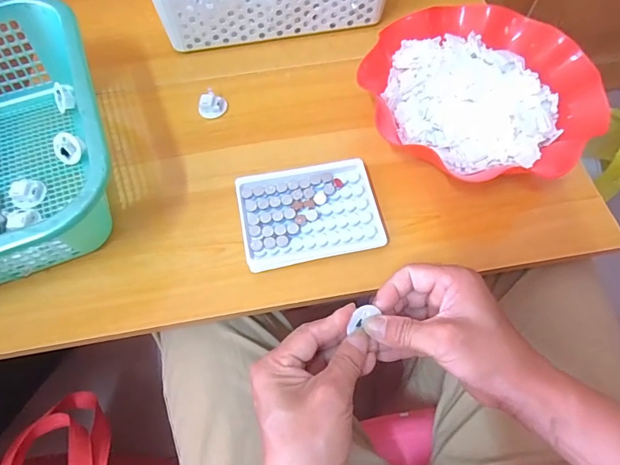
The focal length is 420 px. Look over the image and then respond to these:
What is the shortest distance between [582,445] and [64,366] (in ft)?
2.649

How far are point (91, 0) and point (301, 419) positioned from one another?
0.603 m

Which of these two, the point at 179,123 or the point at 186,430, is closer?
the point at 186,430

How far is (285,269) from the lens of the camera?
15.73 inches

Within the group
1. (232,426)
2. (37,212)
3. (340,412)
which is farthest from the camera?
(37,212)

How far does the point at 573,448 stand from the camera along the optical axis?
11.24 inches

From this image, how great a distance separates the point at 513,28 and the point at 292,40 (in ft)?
0.845

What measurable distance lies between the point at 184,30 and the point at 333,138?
0.742ft

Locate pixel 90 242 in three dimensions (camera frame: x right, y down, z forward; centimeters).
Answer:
(-20.8, 0.9, 39.0)

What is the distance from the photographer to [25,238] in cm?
29.4

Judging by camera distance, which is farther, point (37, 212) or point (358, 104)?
point (358, 104)

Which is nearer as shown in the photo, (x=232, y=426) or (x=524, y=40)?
(x=232, y=426)

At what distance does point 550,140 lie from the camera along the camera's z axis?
0.430 meters

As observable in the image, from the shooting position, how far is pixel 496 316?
298 mm

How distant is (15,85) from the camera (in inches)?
18.83

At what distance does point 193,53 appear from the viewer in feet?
1.734

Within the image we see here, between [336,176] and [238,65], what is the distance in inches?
8.43

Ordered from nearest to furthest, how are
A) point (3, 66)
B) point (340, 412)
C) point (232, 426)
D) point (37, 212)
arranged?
point (340, 412) → point (232, 426) → point (37, 212) → point (3, 66)

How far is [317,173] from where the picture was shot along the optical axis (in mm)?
426

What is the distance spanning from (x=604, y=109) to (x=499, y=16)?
0.511 ft

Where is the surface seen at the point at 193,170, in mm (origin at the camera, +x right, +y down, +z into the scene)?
(-126, -66, 449)

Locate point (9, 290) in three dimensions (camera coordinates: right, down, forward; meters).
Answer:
(-0.281, 0.054, 0.383)

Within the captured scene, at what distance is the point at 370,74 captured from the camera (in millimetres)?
437
